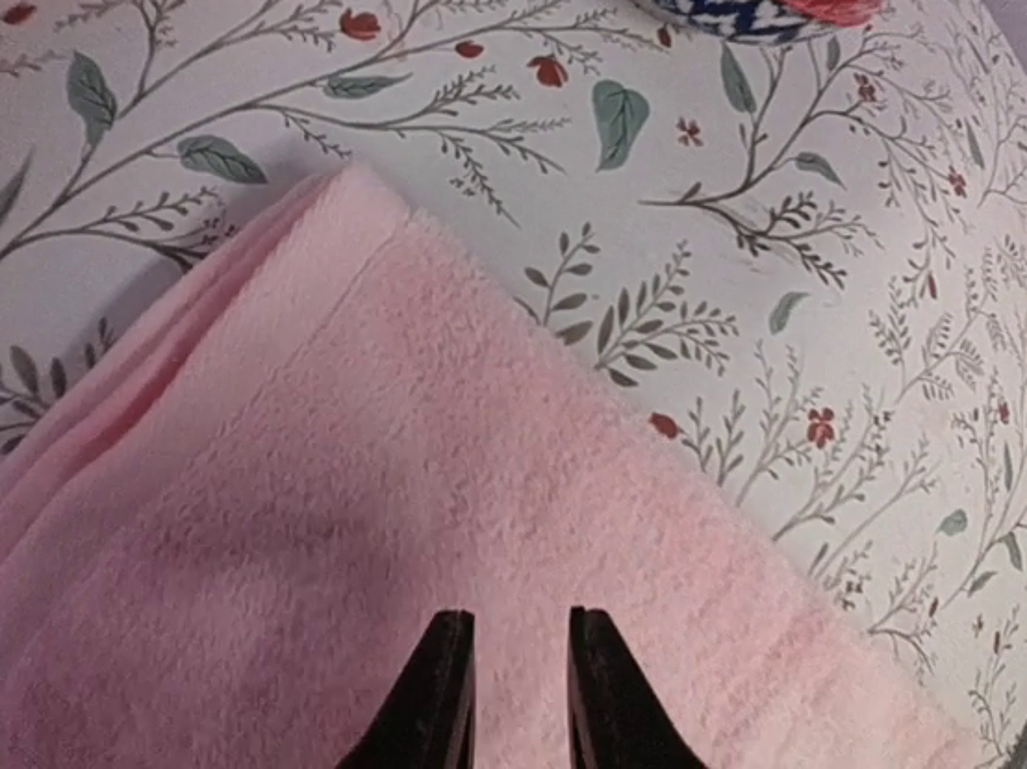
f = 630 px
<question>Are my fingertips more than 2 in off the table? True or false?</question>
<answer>False</answer>
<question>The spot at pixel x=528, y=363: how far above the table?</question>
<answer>About 0.7 in</answer>
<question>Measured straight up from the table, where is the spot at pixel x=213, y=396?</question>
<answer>About 0.7 in</answer>
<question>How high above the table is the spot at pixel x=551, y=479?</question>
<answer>About 0.6 in</answer>
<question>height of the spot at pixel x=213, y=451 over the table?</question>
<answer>About 0.6 in</answer>
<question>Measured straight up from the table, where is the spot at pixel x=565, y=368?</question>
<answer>About 0.7 in</answer>
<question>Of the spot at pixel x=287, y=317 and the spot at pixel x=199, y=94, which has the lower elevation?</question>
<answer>The spot at pixel x=199, y=94</answer>
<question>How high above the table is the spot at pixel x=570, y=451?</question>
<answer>About 0.7 in</answer>
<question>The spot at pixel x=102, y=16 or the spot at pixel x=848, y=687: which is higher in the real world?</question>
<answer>The spot at pixel x=848, y=687</answer>
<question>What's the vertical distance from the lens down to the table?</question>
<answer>About 5.4 in</answer>
